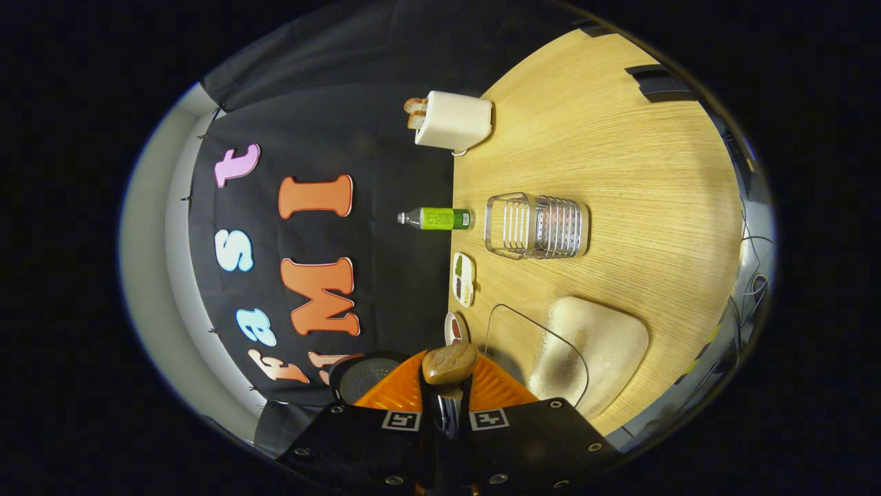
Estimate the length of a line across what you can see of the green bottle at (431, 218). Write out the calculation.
Real span ~ 19.2 cm
Edges: (398, 218), (471, 218)
Span in the image = 471 - 398 = 73 px
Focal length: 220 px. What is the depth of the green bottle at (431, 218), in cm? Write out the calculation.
Depth = focal length * real span / span in the image = 220 * 19.2 / 73 = 57.9 cm
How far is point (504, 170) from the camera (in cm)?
42.3
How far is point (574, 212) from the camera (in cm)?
21.7
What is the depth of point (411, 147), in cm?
73.4
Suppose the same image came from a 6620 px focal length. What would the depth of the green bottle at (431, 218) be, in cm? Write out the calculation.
Depth = focal length * real span / span in the image = 6620 * 19.2 / 73 = 1741.2 cm
